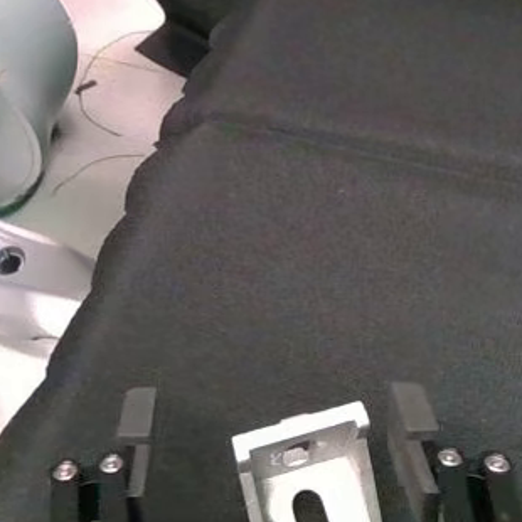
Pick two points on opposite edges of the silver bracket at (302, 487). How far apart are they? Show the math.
Actual span ≈ 3.5 cm
Opposite edges: (244, 497), (372, 477)
Apparent span = √((372 − 244)² + (497 − 477)²) = 130 px
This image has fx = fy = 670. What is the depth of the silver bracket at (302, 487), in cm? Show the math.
Depth = focal length × actual span ÷ apparent span = 670 × 3.5 ÷ 130 = 18.0 cm
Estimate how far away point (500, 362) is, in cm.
21.6
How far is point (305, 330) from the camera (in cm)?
22.5
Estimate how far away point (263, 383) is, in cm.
21.4
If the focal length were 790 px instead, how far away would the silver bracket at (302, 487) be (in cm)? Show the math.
Depth = focal length × actual span ÷ apparent span = 790 × 3.5 ÷ 130 = 21.3 cm
